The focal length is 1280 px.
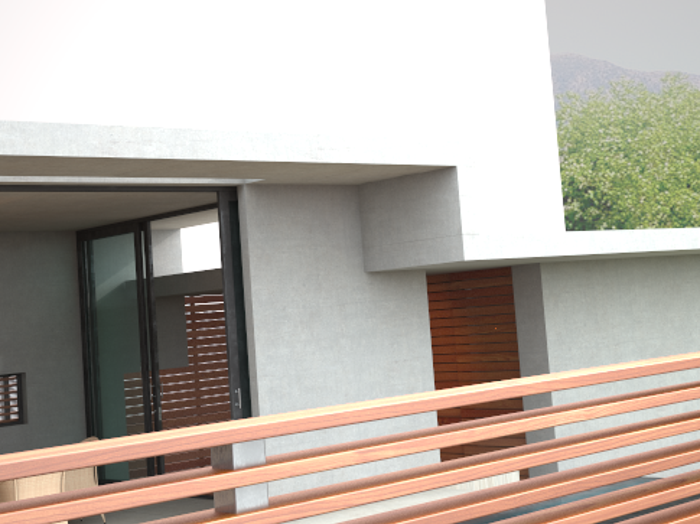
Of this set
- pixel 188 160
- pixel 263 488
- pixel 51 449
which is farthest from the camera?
pixel 188 160

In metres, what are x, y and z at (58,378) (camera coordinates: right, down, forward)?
(-3.60, 1.44, 16.42)

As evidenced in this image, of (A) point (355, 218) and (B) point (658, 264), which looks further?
(B) point (658, 264)

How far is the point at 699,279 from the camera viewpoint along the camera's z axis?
17.2 meters

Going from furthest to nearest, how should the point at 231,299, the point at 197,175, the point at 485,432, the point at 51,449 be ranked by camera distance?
the point at 231,299, the point at 197,175, the point at 485,432, the point at 51,449

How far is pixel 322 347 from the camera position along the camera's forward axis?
1296 centimetres

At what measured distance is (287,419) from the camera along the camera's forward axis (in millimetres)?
2652

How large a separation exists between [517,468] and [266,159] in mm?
7963

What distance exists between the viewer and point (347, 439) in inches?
515

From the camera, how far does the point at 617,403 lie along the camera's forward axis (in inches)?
131

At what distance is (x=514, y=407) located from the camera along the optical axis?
52.1 ft

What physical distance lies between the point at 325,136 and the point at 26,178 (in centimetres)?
255

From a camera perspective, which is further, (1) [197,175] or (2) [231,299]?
(2) [231,299]

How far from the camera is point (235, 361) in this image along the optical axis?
12542 millimetres

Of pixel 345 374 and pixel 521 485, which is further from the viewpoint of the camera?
pixel 345 374

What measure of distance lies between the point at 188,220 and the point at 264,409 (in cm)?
450

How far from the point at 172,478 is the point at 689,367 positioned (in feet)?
5.35

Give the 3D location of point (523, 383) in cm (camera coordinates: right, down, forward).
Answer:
(42, 29, 310)

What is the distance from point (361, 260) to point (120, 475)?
4.70 metres

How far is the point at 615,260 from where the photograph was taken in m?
16.0

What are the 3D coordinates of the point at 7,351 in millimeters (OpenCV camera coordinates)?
(-4119, 1066, 16039)

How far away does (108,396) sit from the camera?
16.2m

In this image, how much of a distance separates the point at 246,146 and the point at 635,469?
7696 millimetres
